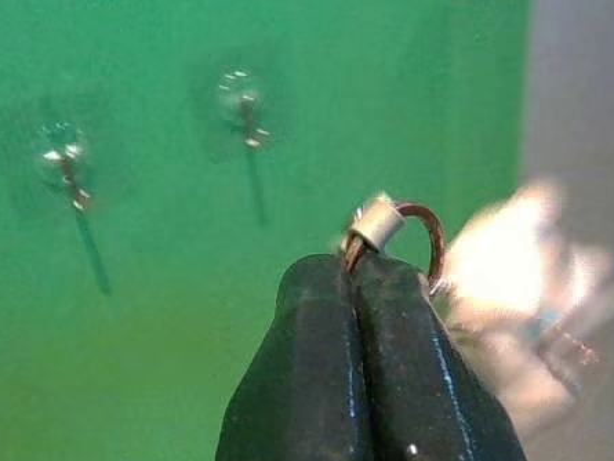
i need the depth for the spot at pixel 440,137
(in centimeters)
34.0 cm, roughly.
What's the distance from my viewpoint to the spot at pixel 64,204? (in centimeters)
I'd say 22.8 cm.
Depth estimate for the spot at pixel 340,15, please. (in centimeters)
Roughly 26.9 cm.
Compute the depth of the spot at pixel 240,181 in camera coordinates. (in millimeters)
The camera is 271 mm from the spot at pixel 240,181.
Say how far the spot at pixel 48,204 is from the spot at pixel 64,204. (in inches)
I get 0.2 in.
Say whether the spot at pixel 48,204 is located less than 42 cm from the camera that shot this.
yep
